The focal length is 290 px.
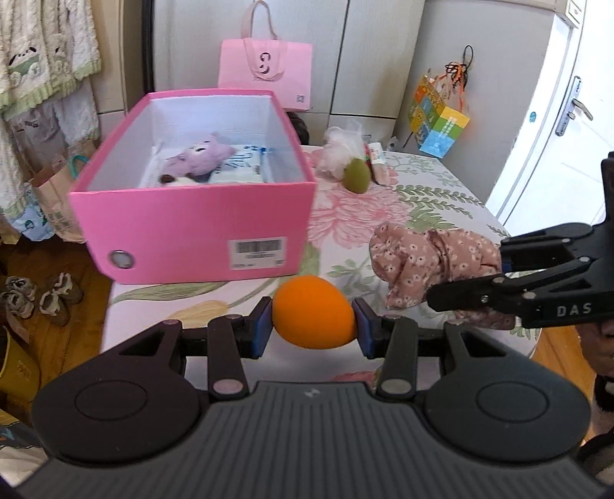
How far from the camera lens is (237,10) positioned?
74.5cm

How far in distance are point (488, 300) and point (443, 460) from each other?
5.26 inches

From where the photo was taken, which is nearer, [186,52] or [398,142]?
[186,52]

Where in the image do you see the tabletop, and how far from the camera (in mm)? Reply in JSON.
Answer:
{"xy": [441, 200], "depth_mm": 453}

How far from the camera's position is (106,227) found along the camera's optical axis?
0.19 meters

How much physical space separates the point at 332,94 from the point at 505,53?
71.2 cm

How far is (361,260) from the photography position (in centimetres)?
32.1

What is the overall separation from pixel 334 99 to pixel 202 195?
1.07m

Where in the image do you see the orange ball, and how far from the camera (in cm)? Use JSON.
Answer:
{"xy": [314, 312], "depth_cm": 13.6}

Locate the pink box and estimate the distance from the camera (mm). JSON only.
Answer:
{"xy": [192, 230], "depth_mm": 218}

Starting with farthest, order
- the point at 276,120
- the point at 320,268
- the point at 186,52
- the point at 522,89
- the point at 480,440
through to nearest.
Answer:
the point at 186,52 → the point at 522,89 → the point at 276,120 → the point at 320,268 → the point at 480,440

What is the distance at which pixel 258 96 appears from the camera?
41.2 cm

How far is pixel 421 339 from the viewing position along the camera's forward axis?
0.09 metres

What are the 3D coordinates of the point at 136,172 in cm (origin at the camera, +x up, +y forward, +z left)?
(9.0, 33.8, 23.9)

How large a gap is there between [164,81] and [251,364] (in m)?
1.04

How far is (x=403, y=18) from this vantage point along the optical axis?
893 mm

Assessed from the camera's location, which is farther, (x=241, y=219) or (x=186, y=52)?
(x=186, y=52)

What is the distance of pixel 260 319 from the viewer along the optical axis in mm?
122

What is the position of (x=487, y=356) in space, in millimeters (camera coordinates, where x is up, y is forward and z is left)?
(-38, 72, -56)

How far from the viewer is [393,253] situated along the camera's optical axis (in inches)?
7.18
